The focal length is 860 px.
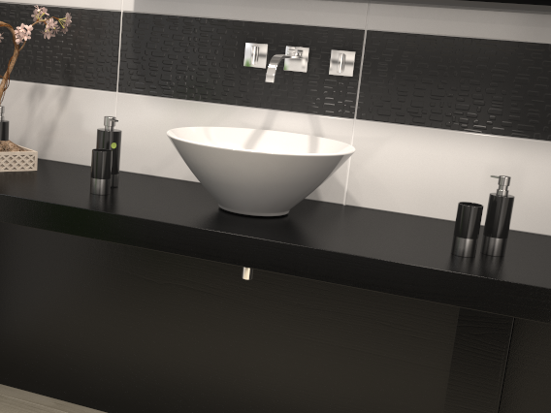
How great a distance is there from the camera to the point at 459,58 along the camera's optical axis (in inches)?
105

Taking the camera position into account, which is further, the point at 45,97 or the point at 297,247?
the point at 45,97

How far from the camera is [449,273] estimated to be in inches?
82.9

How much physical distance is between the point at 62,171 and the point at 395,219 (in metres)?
1.15

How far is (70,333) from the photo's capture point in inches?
119

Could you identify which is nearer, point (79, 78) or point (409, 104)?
point (409, 104)

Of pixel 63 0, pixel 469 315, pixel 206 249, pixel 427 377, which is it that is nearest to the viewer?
pixel 469 315

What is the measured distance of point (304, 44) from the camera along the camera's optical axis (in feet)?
9.19

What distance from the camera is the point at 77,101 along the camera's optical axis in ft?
10.1

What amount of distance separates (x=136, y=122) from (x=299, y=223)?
855 mm

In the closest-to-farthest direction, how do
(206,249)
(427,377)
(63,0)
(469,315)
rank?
1. (469,315)
2. (206,249)
3. (427,377)
4. (63,0)

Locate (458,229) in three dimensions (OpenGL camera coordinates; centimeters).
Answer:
(47, -6, -227)

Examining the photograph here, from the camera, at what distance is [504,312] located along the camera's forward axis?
6.82ft

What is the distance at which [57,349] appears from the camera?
3052 mm

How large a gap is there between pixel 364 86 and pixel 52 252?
1218mm

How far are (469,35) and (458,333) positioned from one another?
0.98m

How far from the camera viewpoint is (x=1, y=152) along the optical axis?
9.22 ft

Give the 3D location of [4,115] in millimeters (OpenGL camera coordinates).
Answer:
(-1024, 344, -3187)

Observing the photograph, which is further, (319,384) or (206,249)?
(319,384)

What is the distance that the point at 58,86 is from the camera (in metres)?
3.10

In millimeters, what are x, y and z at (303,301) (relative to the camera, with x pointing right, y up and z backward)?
(87, -303, -2736)

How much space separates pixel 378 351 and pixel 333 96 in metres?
0.82

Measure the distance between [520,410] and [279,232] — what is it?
0.91 m
